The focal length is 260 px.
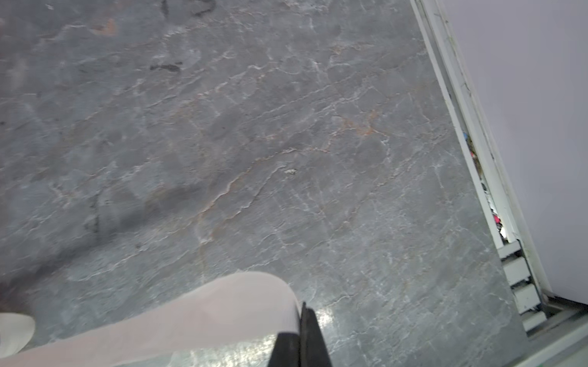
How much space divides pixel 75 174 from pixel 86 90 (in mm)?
68

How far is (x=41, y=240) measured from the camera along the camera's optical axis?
20.7cm

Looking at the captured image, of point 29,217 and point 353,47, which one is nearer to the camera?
point 29,217

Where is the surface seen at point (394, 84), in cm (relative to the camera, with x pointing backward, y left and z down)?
(-26.9, -10.6, -9.8)

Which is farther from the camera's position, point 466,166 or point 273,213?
point 466,166

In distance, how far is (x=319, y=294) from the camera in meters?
0.236

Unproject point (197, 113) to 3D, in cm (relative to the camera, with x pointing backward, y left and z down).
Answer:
(-23.5, 8.7, -6.0)

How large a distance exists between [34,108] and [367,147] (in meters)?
0.293

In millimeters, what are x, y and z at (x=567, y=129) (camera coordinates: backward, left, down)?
(-249, -270, -50)

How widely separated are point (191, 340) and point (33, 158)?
189 mm

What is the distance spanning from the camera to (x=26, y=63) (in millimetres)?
218

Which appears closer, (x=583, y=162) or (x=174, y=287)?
(x=174, y=287)

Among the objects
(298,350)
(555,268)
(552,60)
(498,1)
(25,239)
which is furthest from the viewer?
(555,268)

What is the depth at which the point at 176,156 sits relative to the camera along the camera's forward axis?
22.9cm

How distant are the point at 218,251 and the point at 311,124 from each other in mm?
139

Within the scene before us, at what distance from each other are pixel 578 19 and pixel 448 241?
0.212 meters

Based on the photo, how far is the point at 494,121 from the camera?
312mm

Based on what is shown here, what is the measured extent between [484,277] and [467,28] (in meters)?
0.271

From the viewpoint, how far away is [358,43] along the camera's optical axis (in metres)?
0.267

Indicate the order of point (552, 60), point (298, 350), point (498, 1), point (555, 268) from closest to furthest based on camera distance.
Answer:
1. point (298, 350)
2. point (552, 60)
3. point (498, 1)
4. point (555, 268)

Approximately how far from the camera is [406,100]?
0.269 metres

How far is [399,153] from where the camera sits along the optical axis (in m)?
0.262

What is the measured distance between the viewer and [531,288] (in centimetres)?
28.8
